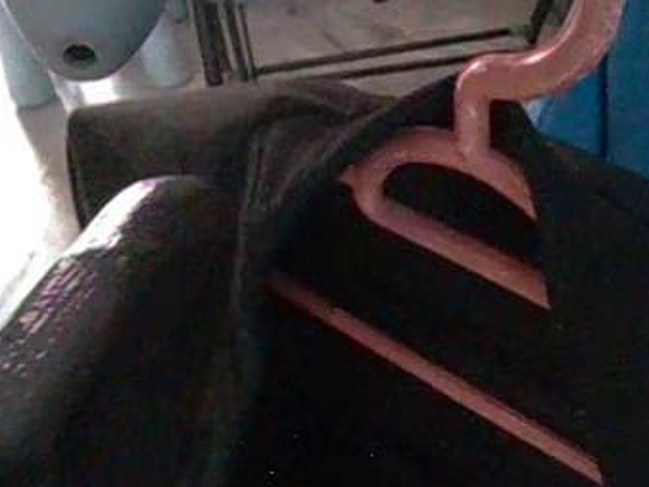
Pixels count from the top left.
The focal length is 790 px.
Measured in 3D, the distance from the surface at (601,112) to the surface at (392,117) is 236 millimetres.
Measured in 3D, the distance from the surface at (239,192) to the surface at (98,43) is 65 millimetres.
Measured in 3D, the distance from the surface at (85,482) to the surface at (300,117) is 123 millimetres.
The camera sees the surface at (239,192) at a depth of 172 millimetres.
The camera is separated from the surface at (85,482) by 68 millimetres.
Looking at the surface at (601,112) and the surface at (98,43), the one further back is the surface at (601,112).
